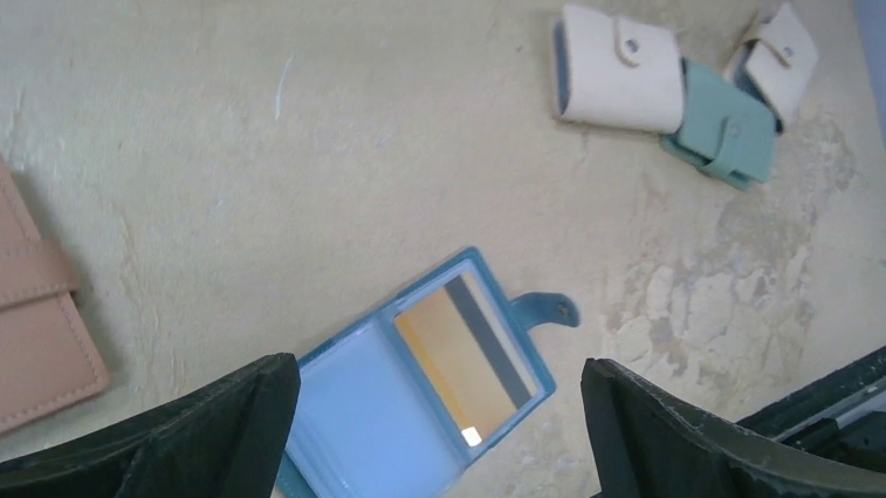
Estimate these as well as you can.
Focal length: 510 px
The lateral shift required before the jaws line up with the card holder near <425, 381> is 1.4cm to the left.
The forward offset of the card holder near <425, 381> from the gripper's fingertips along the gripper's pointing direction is 6.1cm.
